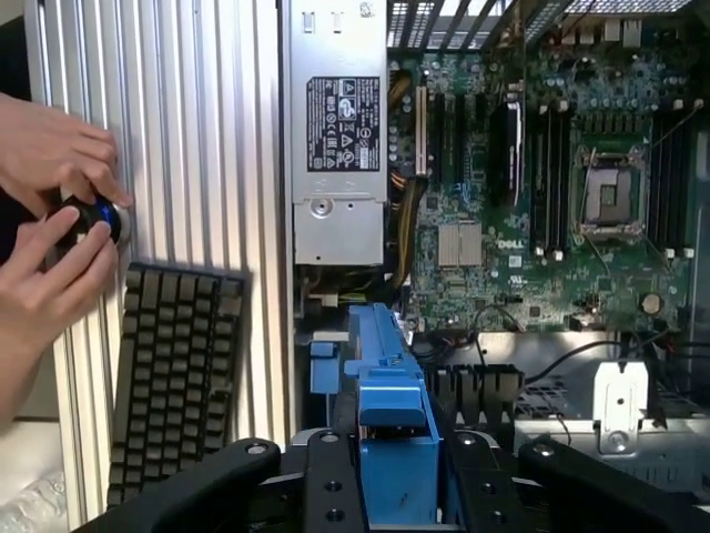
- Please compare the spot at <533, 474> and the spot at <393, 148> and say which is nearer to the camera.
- The spot at <533, 474>.
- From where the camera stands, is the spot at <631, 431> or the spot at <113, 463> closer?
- Looks like the spot at <631, 431>.
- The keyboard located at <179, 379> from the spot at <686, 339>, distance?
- 54.0 centimetres or so.
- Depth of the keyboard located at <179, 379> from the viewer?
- It's about 45.6 centimetres away.
